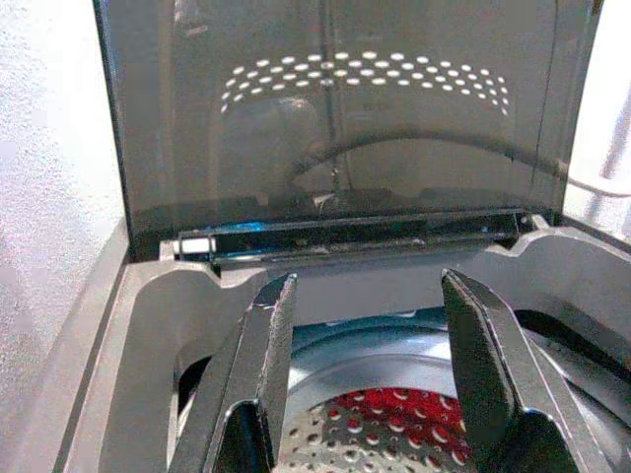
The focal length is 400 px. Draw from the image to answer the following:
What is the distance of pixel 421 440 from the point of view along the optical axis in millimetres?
479

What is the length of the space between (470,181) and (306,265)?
0.618ft

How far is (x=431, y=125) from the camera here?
0.371m

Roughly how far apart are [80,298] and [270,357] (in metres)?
0.227

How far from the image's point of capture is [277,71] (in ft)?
1.040

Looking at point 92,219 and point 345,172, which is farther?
point 92,219

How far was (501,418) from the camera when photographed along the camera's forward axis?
0.225 ft

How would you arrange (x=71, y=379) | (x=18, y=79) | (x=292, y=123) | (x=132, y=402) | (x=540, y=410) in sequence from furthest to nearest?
(x=18, y=79)
(x=292, y=123)
(x=132, y=402)
(x=71, y=379)
(x=540, y=410)

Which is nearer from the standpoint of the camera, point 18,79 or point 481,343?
point 481,343

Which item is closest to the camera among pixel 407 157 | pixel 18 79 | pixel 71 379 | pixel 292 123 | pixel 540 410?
pixel 540 410

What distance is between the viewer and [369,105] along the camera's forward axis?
0.350 meters

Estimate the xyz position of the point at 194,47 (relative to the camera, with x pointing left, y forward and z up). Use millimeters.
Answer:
(91, 293, 135)

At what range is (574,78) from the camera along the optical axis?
15.17 inches

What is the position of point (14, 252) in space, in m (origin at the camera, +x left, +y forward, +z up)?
(0.341, 0.445, -0.024)

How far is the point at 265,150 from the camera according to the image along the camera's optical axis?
33.8 centimetres

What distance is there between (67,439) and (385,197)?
0.991 ft

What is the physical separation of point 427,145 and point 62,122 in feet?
1.299

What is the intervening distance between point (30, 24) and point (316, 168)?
32.3 cm

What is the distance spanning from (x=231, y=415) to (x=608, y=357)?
0.448 m

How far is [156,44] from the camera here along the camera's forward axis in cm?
28.6

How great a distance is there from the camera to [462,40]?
0.346 m

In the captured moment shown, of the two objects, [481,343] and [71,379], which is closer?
[481,343]

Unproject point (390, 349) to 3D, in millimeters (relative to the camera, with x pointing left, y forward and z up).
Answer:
(-90, 490, -145)
